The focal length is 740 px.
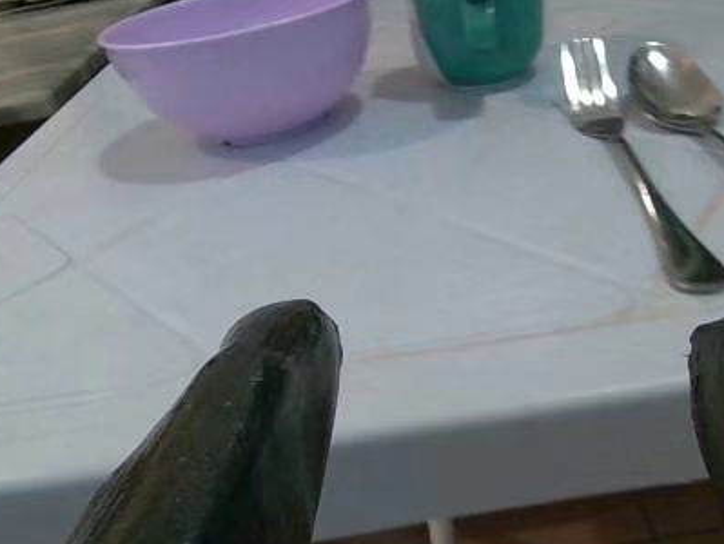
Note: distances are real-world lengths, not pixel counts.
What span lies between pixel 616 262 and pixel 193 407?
8.04 inches

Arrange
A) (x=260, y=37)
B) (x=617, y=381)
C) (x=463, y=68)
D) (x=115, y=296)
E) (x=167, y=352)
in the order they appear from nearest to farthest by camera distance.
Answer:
(x=617, y=381) < (x=167, y=352) < (x=115, y=296) < (x=260, y=37) < (x=463, y=68)

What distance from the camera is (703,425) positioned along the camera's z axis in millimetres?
96

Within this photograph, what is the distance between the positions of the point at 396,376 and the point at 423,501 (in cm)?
3.7

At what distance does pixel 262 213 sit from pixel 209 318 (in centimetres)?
8.1

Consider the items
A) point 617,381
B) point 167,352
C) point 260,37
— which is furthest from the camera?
point 260,37

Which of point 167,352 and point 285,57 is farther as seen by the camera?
point 285,57

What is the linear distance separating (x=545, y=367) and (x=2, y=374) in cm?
18.0

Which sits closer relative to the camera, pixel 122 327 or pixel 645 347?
pixel 645 347

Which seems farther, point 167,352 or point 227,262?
point 227,262

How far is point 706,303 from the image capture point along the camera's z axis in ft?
0.719

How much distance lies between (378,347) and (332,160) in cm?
16.1

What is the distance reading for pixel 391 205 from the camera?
31.7 cm

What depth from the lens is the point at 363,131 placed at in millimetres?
398

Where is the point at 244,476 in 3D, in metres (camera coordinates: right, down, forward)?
(-0.010, 0.018, 0.066)

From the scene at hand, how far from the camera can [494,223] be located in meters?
0.288

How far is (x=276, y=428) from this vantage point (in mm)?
73

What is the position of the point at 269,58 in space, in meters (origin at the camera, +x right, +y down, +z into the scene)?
(-0.042, -0.100, 0.351)

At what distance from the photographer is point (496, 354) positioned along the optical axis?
0.219 m

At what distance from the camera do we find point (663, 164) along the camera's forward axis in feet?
0.995

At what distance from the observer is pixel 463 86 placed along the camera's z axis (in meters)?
0.424

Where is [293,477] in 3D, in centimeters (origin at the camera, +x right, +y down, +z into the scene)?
(-0.7, 2.2, 8.0)

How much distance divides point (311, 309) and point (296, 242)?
0.207m
